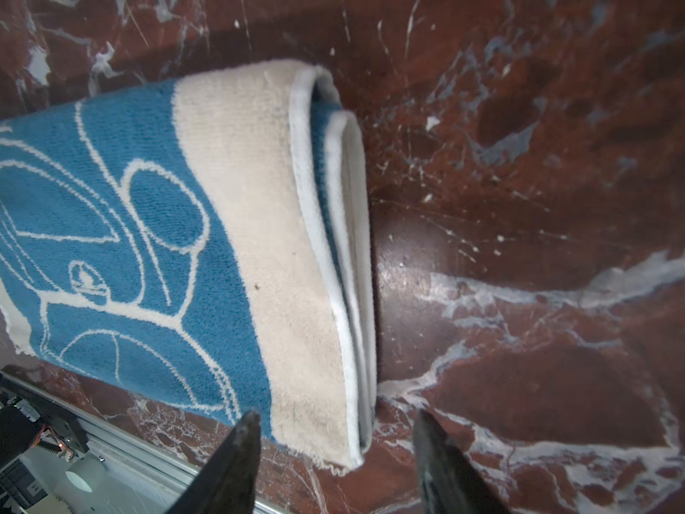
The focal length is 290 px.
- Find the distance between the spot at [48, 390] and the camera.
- 0.372 m
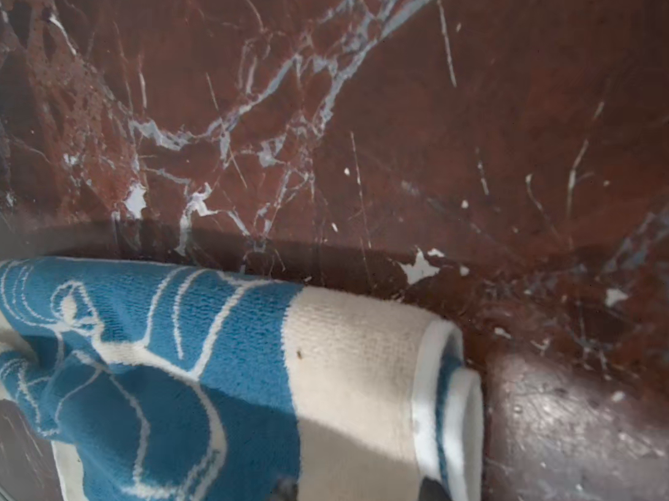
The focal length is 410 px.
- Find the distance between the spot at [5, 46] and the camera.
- 0.267 m
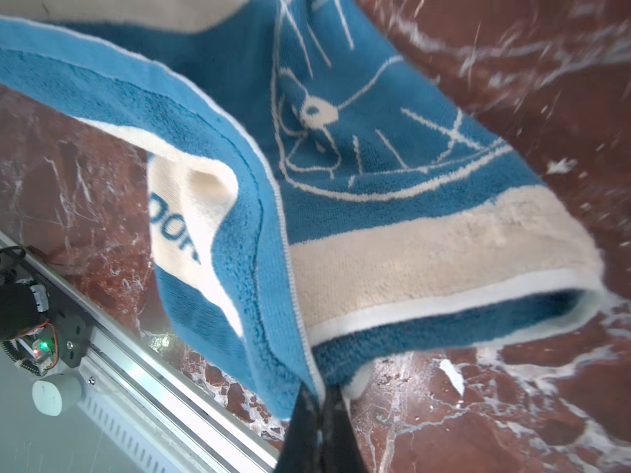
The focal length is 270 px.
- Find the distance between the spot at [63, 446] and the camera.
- 0.367 m
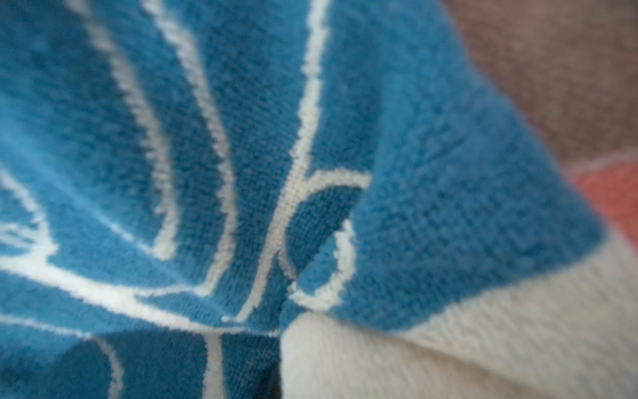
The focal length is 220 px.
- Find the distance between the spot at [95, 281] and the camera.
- 0.065 m
